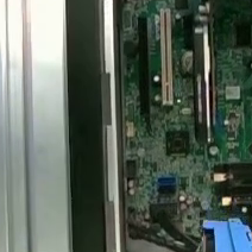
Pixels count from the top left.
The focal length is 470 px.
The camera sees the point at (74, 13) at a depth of 0.288 m.
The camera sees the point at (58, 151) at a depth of 0.464 m.
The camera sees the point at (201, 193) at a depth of 0.419 m.
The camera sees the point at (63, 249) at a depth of 0.459 m.
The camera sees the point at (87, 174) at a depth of 0.282 m.
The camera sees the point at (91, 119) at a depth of 0.284 m.
